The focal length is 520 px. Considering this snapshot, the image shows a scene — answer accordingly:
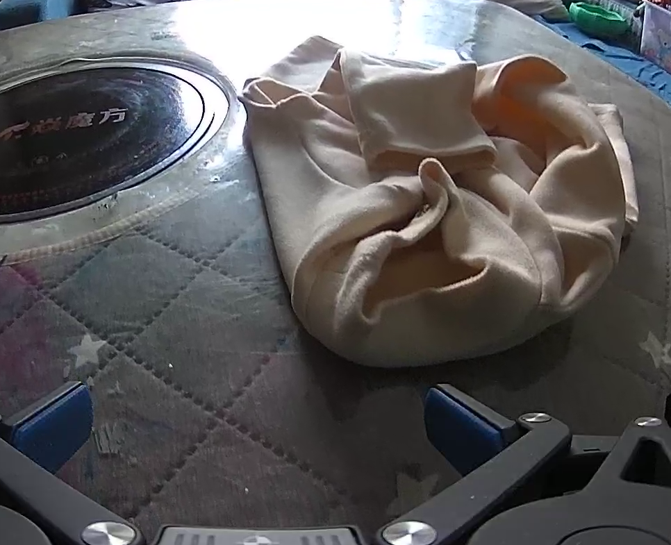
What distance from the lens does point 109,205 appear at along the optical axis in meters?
0.25

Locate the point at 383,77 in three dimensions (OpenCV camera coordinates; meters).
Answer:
(0.029, -0.108, 0.274)

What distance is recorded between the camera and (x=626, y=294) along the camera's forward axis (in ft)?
0.77

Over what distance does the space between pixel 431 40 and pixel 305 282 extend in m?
0.41

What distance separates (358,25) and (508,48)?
0.17 metres

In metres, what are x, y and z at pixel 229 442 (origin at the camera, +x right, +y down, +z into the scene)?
(-0.034, 0.057, 0.163)

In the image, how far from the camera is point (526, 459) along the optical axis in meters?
0.08

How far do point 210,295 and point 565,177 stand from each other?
173 millimetres

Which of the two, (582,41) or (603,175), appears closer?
(603,175)

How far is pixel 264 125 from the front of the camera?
0.29 meters

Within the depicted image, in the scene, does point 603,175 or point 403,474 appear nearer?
point 403,474

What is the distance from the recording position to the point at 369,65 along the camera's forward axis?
0.977ft

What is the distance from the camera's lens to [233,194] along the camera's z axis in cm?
26.6

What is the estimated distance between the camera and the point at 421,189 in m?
0.23

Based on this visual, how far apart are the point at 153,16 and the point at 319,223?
0.46 metres

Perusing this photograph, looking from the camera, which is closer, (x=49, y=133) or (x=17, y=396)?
(x=17, y=396)

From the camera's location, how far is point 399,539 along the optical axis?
6.4cm

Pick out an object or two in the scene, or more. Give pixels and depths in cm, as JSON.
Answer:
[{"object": "round black cooktop", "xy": [62, 142], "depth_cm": 30.8}, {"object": "crumpled cream garment", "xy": [437, 205], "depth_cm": 20.8}]
